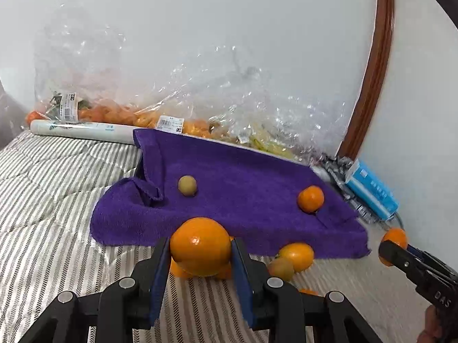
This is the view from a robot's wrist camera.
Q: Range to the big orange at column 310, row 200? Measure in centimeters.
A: 28.9 centimeters from the camera.
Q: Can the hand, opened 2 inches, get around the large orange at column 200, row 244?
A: yes
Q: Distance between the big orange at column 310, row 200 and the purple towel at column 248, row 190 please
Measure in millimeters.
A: About 100 millimeters apart.
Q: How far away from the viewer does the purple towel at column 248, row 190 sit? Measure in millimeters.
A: That's 315 millimeters.
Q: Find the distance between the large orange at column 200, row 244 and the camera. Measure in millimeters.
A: 109 millimeters from the camera.
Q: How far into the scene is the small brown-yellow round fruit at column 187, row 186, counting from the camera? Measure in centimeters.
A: Depth: 25.6 centimeters.
